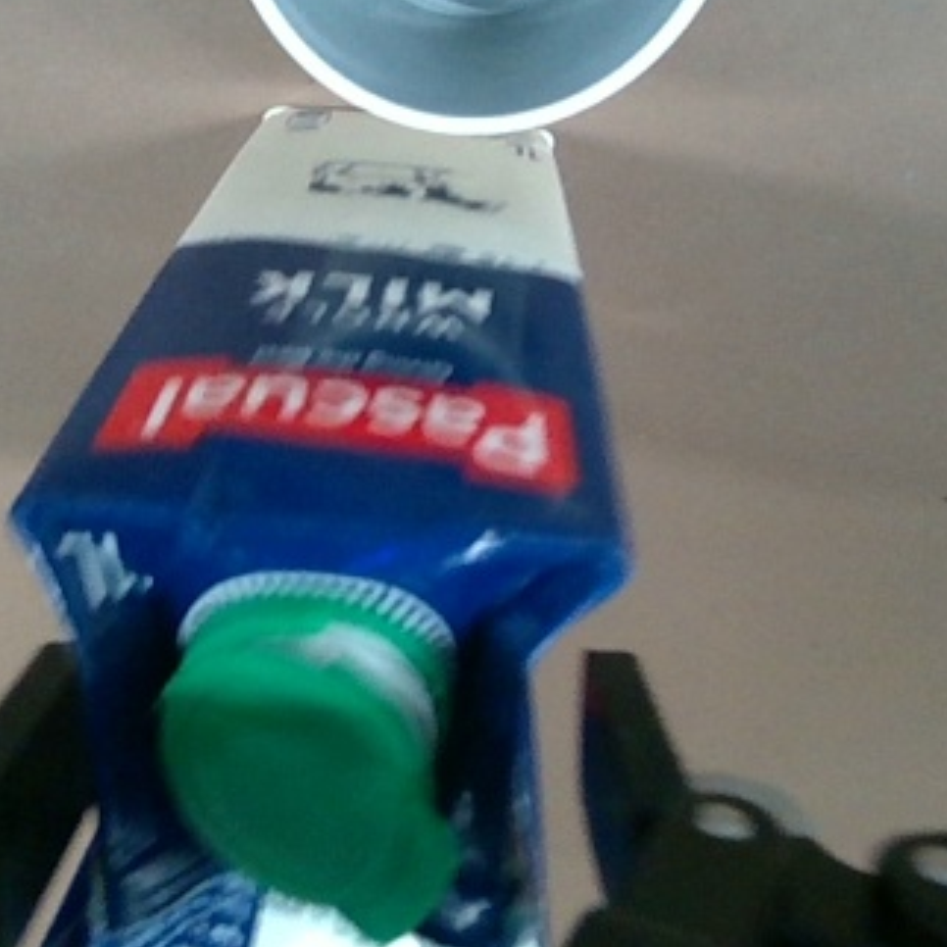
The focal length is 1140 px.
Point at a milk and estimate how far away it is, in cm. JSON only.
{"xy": [342, 469], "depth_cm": 13.1}
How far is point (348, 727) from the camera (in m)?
0.117
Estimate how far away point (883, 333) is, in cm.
30.9
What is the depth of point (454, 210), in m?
0.206
